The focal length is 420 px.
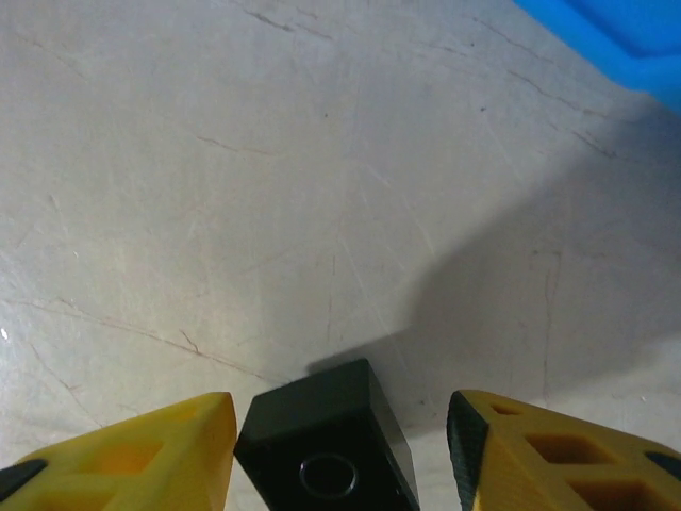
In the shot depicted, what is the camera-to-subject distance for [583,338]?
103 mm

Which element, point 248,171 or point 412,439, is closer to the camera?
point 248,171

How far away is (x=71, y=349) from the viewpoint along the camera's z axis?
11.0 cm

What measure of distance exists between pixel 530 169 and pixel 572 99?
0.052ft

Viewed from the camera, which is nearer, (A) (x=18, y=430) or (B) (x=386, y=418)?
(B) (x=386, y=418)

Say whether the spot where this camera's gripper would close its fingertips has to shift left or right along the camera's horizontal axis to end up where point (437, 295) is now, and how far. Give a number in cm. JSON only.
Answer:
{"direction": "right", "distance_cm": 2.3}

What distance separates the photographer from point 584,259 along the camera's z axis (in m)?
0.10

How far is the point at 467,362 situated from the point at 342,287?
0.04 metres

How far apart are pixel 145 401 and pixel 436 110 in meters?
0.11

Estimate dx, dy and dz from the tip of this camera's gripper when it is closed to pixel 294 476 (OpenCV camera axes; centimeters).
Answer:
(-1.1, 1.3, -0.1)

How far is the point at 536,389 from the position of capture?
0.353 feet

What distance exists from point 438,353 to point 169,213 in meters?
0.07

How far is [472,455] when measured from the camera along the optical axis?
7.8 centimetres

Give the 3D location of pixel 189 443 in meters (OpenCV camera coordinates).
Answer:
(-0.024, 0.030, 0.068)

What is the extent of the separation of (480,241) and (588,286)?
29 millimetres

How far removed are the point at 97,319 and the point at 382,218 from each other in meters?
0.08

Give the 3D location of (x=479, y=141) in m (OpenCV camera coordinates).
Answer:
(0.031, -0.025, 0.089)

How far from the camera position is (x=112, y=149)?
0.306 feet

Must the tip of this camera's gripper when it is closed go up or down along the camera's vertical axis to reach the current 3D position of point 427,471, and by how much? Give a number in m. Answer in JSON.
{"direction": "down", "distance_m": 0.026}

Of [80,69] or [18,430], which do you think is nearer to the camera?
[80,69]

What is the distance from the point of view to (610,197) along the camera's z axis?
0.300ft

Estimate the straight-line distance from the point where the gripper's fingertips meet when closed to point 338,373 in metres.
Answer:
0.01

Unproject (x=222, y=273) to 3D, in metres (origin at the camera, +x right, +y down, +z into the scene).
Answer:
(-0.027, 0.004, 0.101)

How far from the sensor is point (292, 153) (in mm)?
92

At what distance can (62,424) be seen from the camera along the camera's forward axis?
4.65 inches
